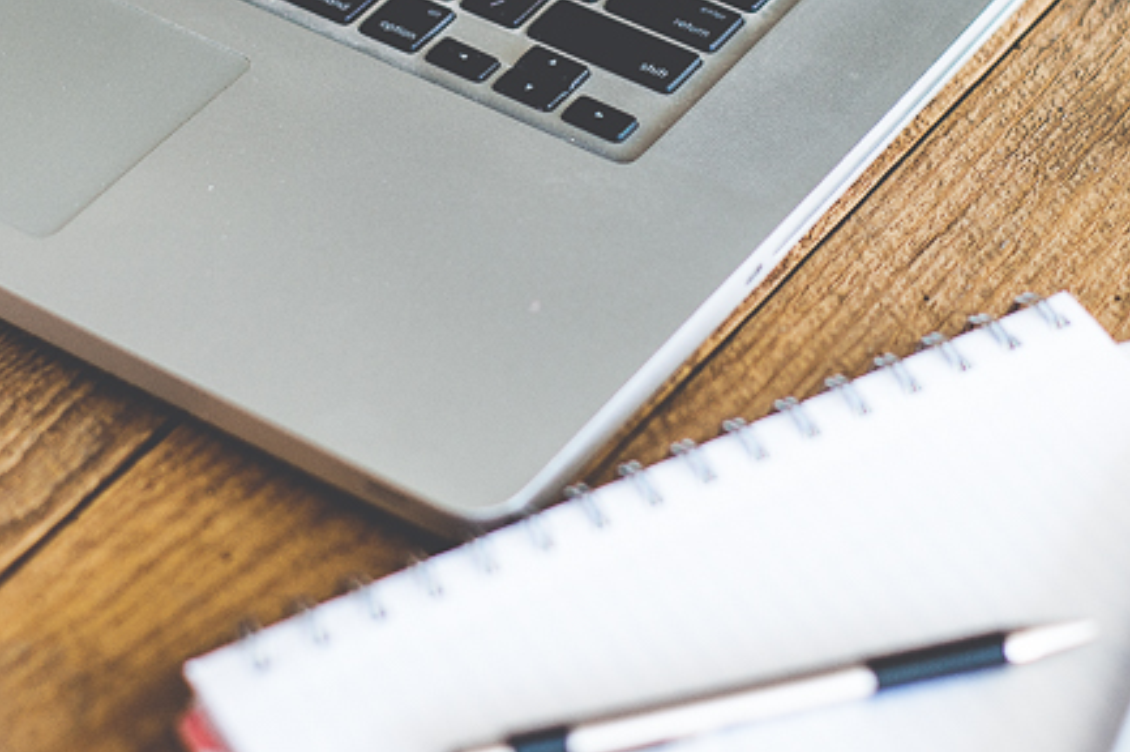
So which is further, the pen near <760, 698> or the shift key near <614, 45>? shift key
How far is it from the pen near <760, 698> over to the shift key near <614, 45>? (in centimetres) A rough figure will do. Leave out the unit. 17
